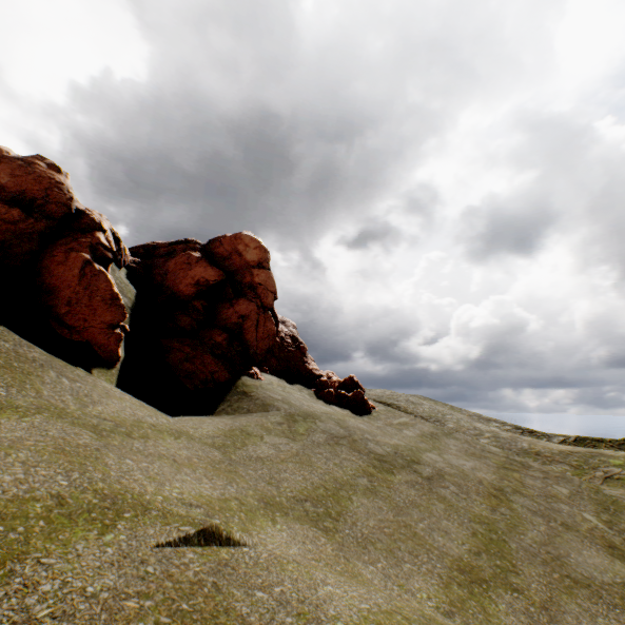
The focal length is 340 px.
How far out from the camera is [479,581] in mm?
7127

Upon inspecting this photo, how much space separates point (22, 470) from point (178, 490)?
7.16ft

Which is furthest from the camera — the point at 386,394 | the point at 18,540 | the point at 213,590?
the point at 386,394

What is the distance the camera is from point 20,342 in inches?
304

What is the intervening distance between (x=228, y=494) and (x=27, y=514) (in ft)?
11.0

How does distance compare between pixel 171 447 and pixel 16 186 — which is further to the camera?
pixel 16 186

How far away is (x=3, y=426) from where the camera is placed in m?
5.13

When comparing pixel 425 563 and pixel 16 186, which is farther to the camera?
pixel 16 186

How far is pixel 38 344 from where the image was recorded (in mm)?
8360

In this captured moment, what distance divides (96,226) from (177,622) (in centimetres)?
1123

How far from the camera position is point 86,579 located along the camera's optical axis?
3128 millimetres

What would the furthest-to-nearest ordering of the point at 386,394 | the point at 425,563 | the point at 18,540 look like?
the point at 386,394 → the point at 425,563 → the point at 18,540

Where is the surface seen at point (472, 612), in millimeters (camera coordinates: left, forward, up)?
(-2798, 6027, -5257)

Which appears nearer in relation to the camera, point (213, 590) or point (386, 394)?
point (213, 590)

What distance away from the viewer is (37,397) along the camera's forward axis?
262 inches

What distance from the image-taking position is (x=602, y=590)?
8.25 meters

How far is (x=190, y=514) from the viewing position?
197 inches

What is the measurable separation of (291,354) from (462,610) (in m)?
15.5

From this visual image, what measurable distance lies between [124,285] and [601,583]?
17.9 meters

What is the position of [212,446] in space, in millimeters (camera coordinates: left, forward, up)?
(2568, 8653, -3433)

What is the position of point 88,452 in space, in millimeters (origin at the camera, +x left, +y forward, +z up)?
(3544, 5306, -2216)

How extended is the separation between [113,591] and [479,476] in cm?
1313

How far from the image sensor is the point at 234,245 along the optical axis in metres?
19.6
